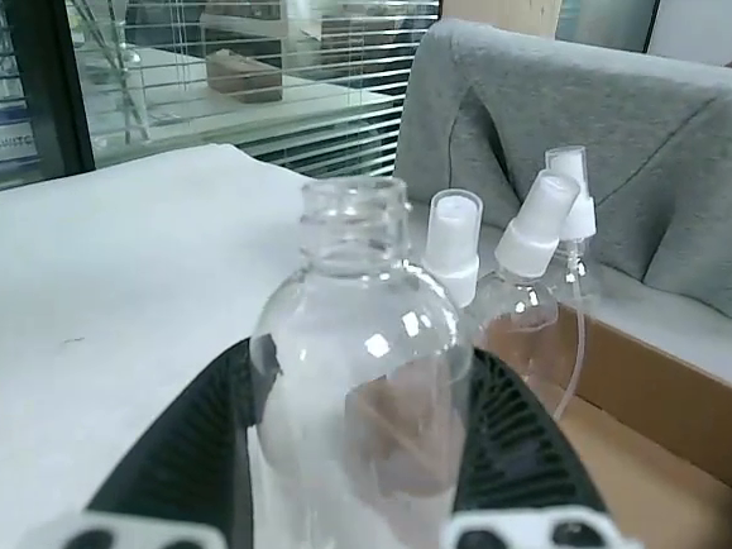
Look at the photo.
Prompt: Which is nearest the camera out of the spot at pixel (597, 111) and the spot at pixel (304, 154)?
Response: For the spot at pixel (597, 111) versus the spot at pixel (304, 154), closer to the camera is the spot at pixel (597, 111).

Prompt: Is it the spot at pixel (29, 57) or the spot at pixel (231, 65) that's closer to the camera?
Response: Between the spot at pixel (231, 65) and the spot at pixel (29, 57), the nearer to the camera turns out to be the spot at pixel (29, 57).

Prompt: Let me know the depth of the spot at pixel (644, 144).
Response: The photo places the spot at pixel (644, 144) at a depth of 325 mm.

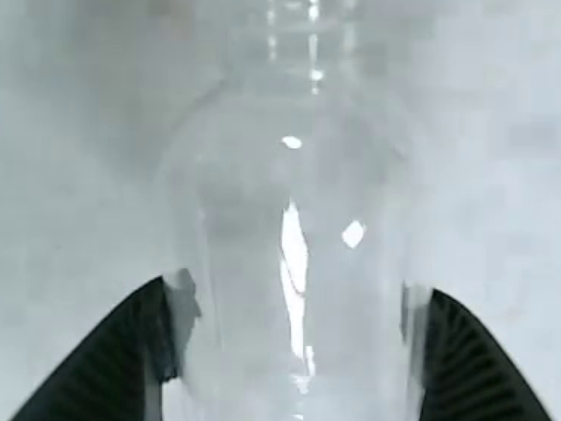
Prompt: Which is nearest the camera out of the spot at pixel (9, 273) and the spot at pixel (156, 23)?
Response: For the spot at pixel (9, 273) versus the spot at pixel (156, 23), closer to the camera is the spot at pixel (156, 23).

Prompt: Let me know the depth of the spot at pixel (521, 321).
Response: The photo places the spot at pixel (521, 321) at a depth of 186 mm.

